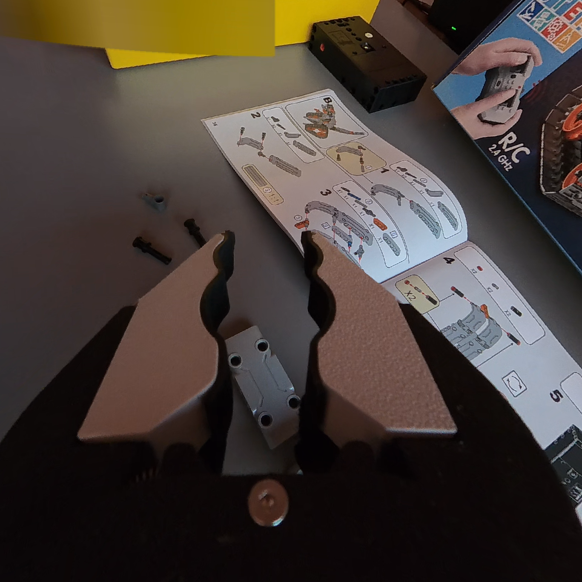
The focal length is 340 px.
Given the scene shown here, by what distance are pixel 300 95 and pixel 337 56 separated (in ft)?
0.175

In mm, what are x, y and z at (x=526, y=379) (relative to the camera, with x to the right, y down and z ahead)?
(134, 49, 209)

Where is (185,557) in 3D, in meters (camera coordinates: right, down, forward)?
(-0.014, 0.034, 0.047)

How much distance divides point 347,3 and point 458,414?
15.16 inches

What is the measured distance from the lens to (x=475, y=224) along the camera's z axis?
0.846ft

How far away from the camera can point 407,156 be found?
0.856 ft

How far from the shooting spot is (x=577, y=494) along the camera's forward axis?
0.617 ft

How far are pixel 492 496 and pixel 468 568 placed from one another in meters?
0.015

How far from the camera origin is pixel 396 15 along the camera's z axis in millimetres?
386

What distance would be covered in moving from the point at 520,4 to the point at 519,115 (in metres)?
0.080

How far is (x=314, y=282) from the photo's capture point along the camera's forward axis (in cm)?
10.6

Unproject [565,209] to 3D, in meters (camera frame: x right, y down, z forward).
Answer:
(0.171, -0.053, 0.221)

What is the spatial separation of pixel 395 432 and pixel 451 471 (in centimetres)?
1.0

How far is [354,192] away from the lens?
0.233 metres

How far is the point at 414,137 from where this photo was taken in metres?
0.291

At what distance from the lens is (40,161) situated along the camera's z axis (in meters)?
0.215

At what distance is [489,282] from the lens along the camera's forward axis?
23.2cm
